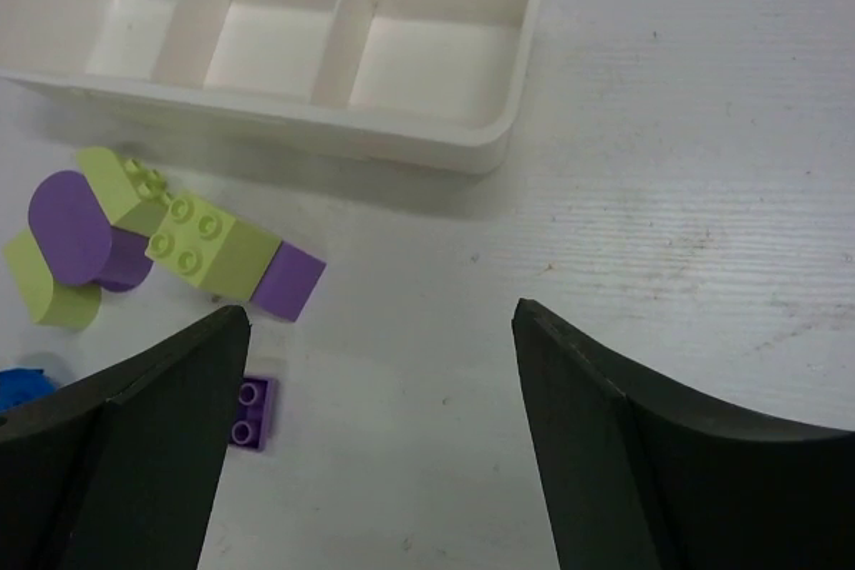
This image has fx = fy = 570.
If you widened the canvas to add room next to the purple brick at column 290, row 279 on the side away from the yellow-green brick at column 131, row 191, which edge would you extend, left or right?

right

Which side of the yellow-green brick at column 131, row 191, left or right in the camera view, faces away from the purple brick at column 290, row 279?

left

